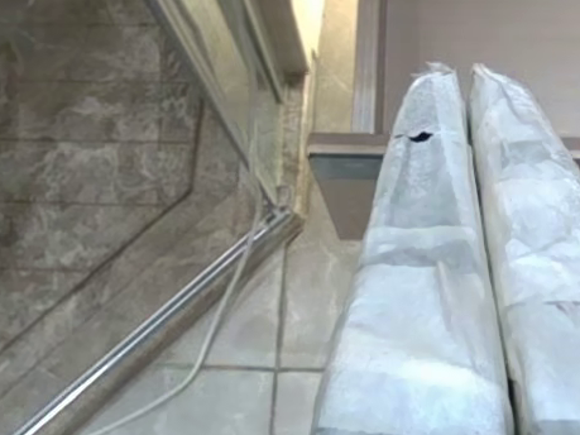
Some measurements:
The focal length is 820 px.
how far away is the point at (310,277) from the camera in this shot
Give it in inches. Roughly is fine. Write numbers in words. thirty-three inches
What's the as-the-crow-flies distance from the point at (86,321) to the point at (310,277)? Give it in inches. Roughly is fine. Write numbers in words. nine inches
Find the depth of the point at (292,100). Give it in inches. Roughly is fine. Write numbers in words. thirty-four inches
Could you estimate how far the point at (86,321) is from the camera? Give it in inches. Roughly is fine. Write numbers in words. thirty-three inches
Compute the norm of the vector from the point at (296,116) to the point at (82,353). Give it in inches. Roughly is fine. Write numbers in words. twelve inches
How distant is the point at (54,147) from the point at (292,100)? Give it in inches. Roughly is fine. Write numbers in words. ten inches
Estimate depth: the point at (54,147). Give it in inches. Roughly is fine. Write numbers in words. thirty-five inches
